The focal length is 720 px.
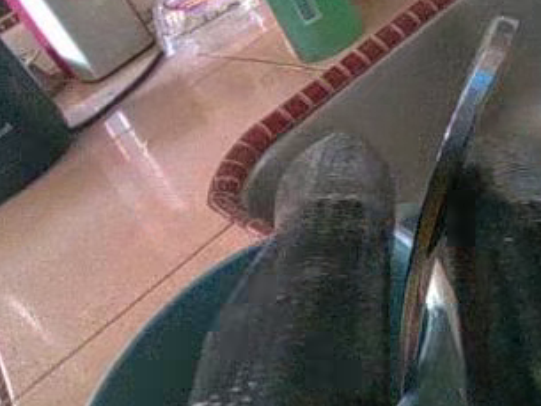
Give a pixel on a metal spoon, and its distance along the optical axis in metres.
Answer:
[460,123], 0.082 metres

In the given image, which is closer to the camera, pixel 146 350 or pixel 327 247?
pixel 327 247

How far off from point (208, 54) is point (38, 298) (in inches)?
13.76

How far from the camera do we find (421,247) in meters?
0.08

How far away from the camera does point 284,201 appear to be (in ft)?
0.28

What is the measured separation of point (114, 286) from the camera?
0.43m

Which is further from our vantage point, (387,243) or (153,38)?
(153,38)

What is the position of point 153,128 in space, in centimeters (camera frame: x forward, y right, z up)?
(64.0, -10.1, 6.6)

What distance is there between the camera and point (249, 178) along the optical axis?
482 millimetres

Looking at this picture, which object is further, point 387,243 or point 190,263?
point 190,263

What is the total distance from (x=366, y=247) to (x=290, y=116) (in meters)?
0.45

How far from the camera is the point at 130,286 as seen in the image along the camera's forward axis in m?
0.42

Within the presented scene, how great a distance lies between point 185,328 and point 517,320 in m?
0.14

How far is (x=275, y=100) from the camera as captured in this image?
0.54 metres

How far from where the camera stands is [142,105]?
0.72m

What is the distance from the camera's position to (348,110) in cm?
52.1

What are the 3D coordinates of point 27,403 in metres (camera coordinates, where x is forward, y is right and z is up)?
(0.382, -0.118, -0.097)

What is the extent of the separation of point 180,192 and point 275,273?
429mm
